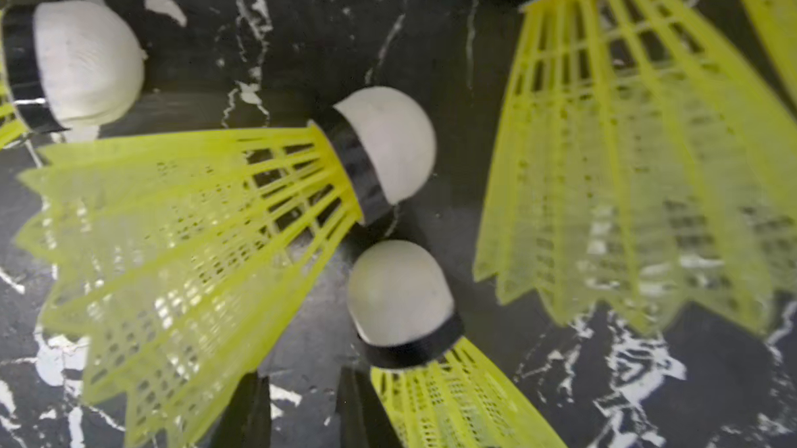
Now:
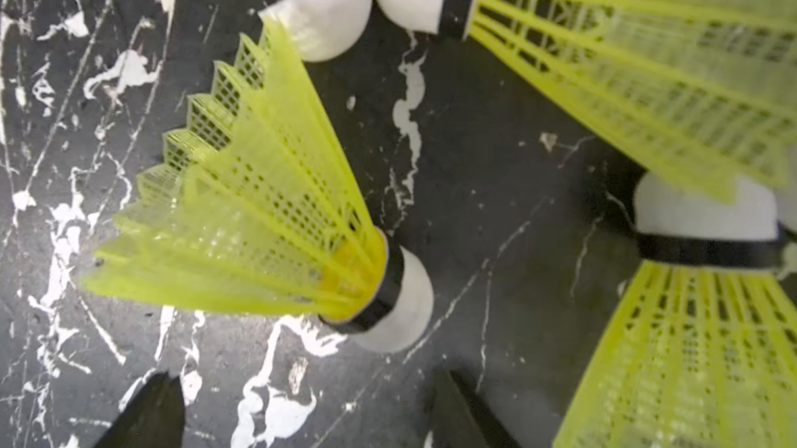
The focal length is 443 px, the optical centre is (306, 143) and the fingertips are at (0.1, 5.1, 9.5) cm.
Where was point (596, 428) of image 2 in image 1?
[527, 221]
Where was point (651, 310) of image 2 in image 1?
[537, 59]
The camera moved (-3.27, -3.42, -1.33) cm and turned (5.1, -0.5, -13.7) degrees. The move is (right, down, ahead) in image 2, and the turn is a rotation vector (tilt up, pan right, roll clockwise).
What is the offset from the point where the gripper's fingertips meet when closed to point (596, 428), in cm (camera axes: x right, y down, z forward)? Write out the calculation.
Same point in image 1: (527, 221)
Lens distortion: small, but non-square pixels can throw off triangulation
Depth ≈ 10.9 cm
Right of the camera ≈ 7.2 cm
Down from the camera ≈ 6.6 cm
Offset = (right, down, depth) - fingertips = (7.2, 6.6, 10.9) - (0.1, 5.1, 9.5) = (7.1, 1.5, 1.4) cm
Would closing now pinch that exact spot? no
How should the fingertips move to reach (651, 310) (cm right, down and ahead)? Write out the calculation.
Same point in image 1: (537, 59)
Lens distortion: small, but non-square pixels can throw off triangulation
Depth ≈ 10.7 cm
Right of the camera ≈ 8.4 cm
Down from the camera ≈ 3.8 cm
Offset = (right, down, depth) - fingertips = (8.4, 3.8, 10.7) - (0.1, 5.1, 9.5) = (8.3, -1.3, 1.2) cm
Would closing now pinch that exact spot? no
